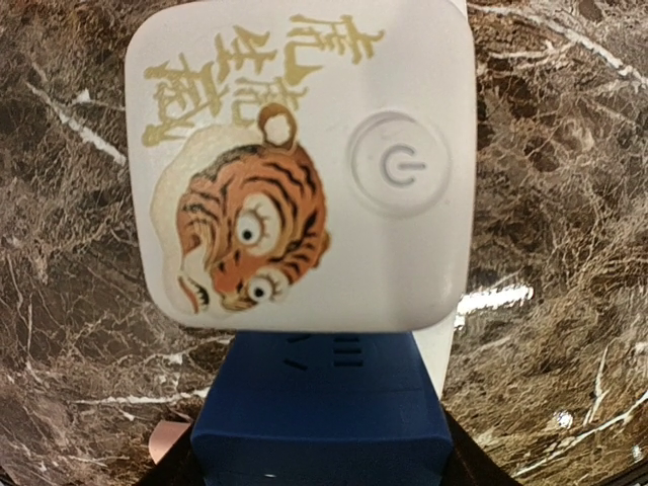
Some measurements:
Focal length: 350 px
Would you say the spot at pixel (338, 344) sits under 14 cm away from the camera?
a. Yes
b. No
a
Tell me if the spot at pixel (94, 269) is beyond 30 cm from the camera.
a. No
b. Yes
a
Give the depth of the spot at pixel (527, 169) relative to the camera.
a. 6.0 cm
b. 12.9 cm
b
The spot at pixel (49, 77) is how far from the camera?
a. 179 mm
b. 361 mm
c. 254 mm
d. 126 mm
d
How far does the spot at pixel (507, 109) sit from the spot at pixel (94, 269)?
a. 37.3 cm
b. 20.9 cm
b
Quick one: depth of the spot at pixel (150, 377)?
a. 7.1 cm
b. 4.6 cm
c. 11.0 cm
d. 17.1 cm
d
